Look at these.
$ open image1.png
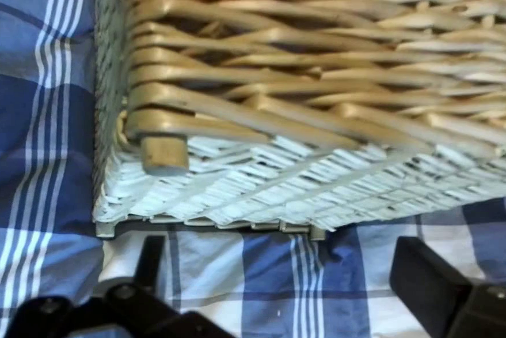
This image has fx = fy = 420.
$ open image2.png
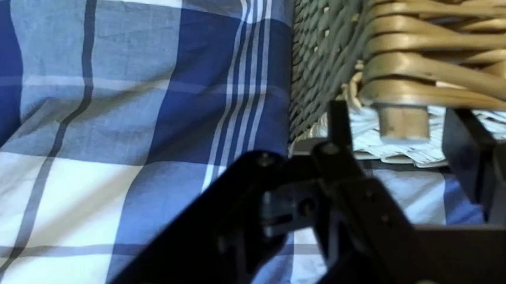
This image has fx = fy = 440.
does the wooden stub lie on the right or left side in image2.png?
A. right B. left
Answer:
A
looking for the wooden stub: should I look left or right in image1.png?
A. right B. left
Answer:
B
